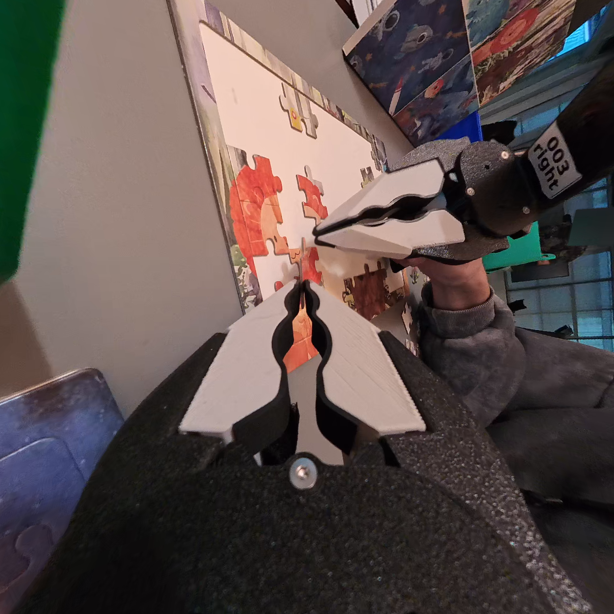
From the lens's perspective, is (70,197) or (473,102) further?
(473,102)

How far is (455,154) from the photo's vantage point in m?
0.186

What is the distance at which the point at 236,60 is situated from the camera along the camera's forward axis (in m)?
0.158

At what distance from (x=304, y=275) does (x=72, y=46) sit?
145 millimetres

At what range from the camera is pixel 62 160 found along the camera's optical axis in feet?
0.292

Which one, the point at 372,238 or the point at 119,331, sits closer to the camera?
the point at 119,331

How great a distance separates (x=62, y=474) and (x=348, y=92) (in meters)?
0.375

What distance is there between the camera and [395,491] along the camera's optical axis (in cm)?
4.9

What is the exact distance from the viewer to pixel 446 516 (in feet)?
0.151

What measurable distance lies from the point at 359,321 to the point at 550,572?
2.84 inches

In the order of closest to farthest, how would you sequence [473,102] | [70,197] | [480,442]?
[480,442], [70,197], [473,102]

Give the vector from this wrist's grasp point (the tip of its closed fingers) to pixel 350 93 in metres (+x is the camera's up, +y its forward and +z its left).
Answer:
(0.223, 0.135, -0.049)

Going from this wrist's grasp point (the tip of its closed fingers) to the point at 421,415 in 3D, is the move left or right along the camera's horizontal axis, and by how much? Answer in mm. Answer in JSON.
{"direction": "right", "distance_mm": 30}

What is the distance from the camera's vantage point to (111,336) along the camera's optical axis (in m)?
0.095

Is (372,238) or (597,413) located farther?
(597,413)

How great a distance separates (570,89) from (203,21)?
298.82 inches

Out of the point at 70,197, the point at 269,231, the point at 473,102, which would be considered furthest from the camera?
the point at 473,102

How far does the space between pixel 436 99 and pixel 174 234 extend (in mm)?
474

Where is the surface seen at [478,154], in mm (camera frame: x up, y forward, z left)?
(109, 184, -122)

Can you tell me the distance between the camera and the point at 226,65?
15.1 centimetres

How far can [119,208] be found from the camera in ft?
0.331

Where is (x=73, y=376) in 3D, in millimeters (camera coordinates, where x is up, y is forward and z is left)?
(-22, 83, 75)

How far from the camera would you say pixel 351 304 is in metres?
0.240

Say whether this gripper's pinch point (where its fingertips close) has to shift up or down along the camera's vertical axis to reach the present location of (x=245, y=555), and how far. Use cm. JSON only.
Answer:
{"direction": "down", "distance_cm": 5.4}

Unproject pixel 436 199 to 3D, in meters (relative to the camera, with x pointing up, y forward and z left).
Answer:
(0.084, 0.201, -0.101)

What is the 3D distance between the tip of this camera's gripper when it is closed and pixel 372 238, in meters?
0.057

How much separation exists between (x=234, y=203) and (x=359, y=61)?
0.281 m
